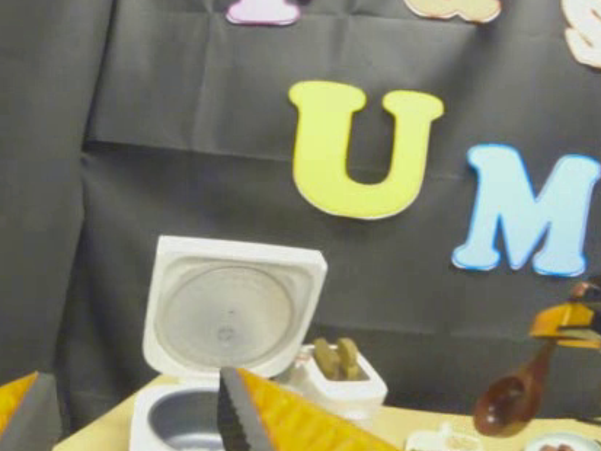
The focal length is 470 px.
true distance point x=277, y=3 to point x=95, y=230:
32.8 in
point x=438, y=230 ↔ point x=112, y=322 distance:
34.0 in
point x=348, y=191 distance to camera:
42.0 in
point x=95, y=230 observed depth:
43.8 in
